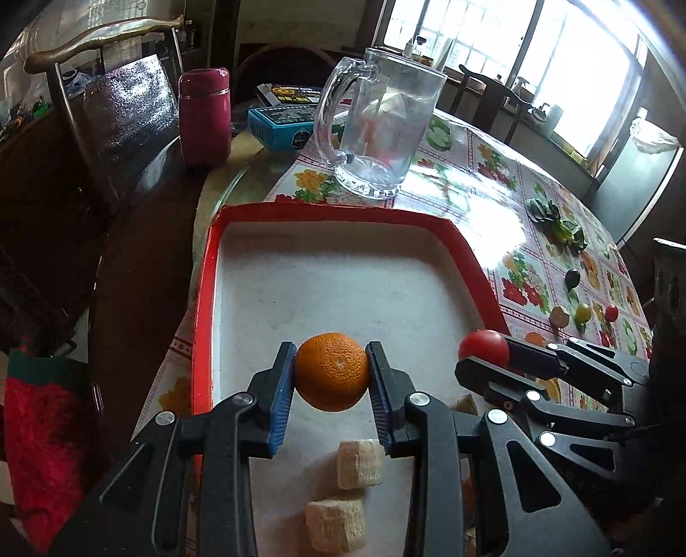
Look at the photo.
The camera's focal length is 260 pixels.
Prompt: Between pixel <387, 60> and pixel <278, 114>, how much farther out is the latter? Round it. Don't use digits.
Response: Five inches

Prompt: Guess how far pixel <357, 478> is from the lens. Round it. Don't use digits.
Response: Four inches

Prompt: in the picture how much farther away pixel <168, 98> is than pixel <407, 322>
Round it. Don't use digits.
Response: Nine inches

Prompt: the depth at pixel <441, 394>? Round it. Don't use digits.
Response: Six inches

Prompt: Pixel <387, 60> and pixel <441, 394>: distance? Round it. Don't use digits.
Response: Ten inches

